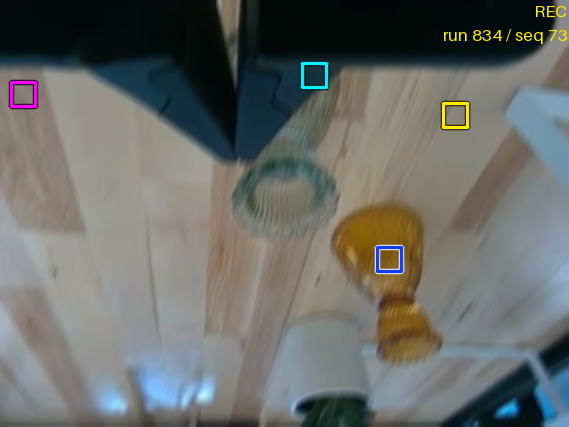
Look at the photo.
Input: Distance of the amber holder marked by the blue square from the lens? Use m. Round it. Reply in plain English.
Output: Maybe 0.27 metres.
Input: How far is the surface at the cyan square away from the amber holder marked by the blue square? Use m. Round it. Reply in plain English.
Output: The distance is about 0.23 metres.
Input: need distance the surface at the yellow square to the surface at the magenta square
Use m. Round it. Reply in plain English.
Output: About 0.25 metres apart.
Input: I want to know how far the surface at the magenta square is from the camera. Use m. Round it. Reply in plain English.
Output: The camera is 0.20 metres from the surface at the magenta square.
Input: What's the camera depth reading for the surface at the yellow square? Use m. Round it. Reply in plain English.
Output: 0.23 metres or so.
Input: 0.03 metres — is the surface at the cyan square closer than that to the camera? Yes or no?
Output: no
